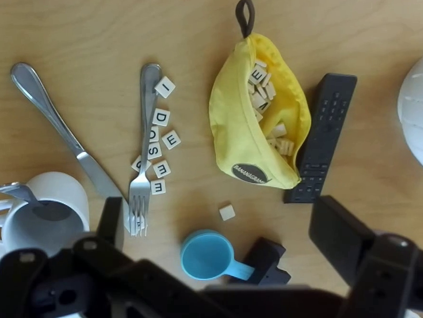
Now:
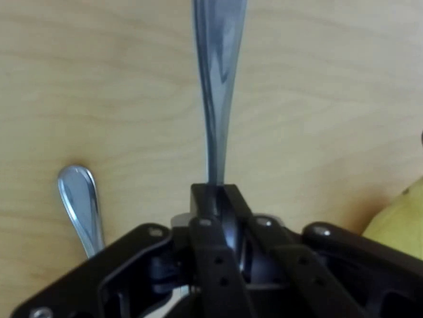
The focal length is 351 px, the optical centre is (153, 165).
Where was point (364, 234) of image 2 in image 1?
[215, 81]
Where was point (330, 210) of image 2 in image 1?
[195, 68]
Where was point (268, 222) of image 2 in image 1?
on the gripper
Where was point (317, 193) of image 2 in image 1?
[185, 59]
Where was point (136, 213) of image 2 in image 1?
[72, 87]
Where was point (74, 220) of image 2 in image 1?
[30, 98]
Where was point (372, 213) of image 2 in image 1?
[221, 67]
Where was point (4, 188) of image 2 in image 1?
out of view
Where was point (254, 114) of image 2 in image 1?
[137, 9]
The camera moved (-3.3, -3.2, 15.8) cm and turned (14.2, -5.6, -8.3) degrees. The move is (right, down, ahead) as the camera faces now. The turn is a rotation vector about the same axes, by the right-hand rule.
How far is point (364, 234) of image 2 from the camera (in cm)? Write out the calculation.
Same point in image 1: (215, 81)
Lens distortion: small
Without the rotation = (215, 81) rotated by (-14.2, 5.6, 8.3) degrees = (254, 181)
Disparity in x = 254 - 364 = -110 px
Pixels from centre = 254 - 153 = 101 px
Depth = (focal length * move right - pixels from centre * move ahead) / disparity = (351 * (-3.3) - 101 * 15.8) / (-110) = (-1158.3 - 1595.8) / (-110) = -2754.1 / (-110) = 25.0 cm
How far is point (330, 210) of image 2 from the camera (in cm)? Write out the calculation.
Same point in image 1: (195, 68)
Lens distortion: small
Without the rotation = (195, 68) rotated by (-14.2, 5.6, 8.3) degrees = (236, 166)
Disparity in x = 236 - 330 = -94 px
Pixels from centre = 236 - 153 = 83 px
Depth = (focal length * move right - pixels from centre * move ahead) / disparity = (351 * (-3.3) - 83 * 15.8) / (-94) = (-1158.3 - 1311.4) / (-94) = -2469.7 / (-94) = 26.3 cm
